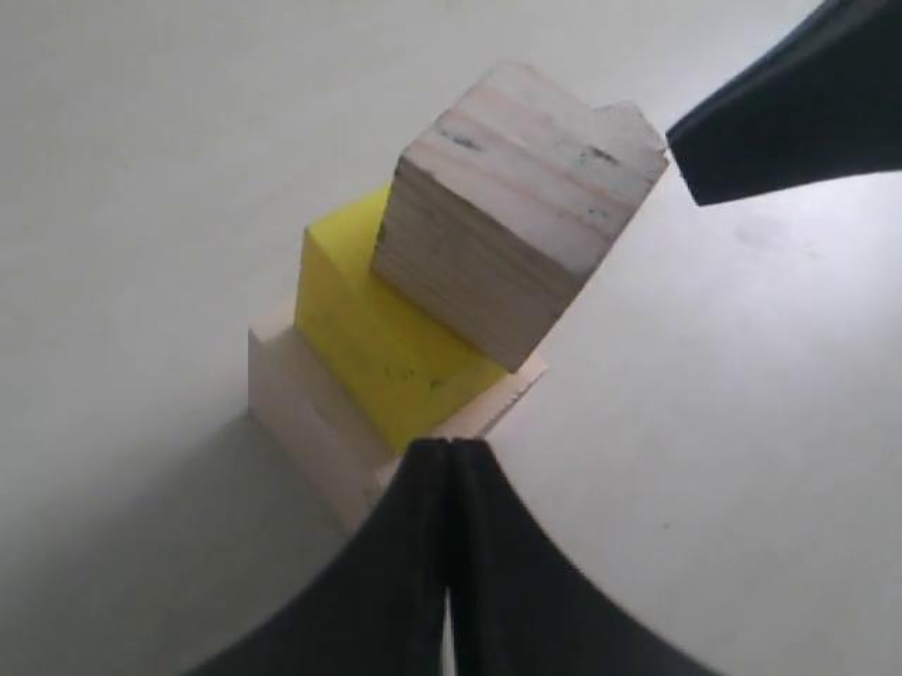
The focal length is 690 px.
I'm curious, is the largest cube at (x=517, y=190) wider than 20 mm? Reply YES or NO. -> YES.
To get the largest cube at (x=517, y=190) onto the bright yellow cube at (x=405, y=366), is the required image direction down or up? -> Down.
